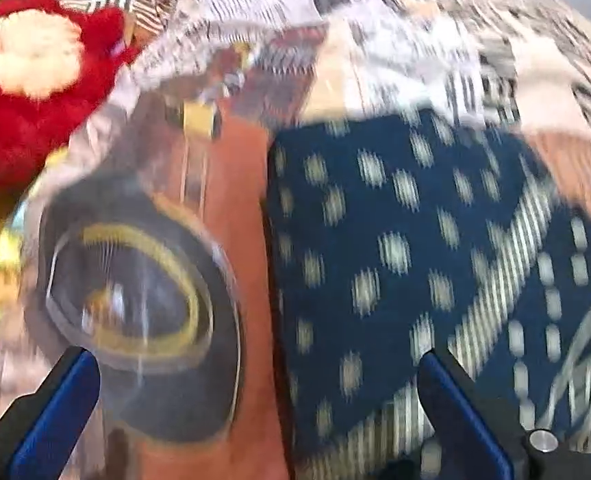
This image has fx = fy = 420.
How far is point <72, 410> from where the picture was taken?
That's 8.5 centimetres.
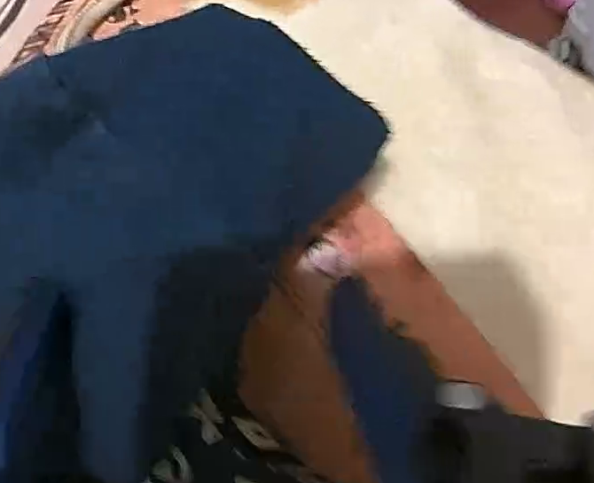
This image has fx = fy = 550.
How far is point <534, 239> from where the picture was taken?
That's 15.4 centimetres.
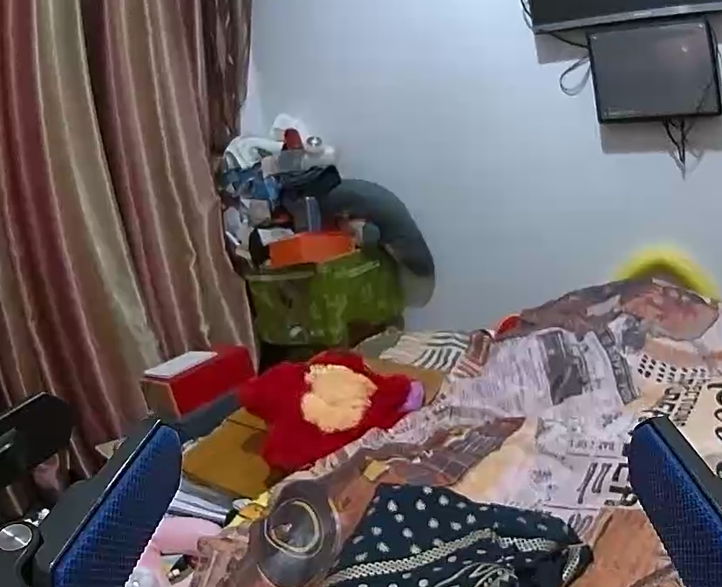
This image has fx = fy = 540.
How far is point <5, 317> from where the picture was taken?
That's 143.2 centimetres.
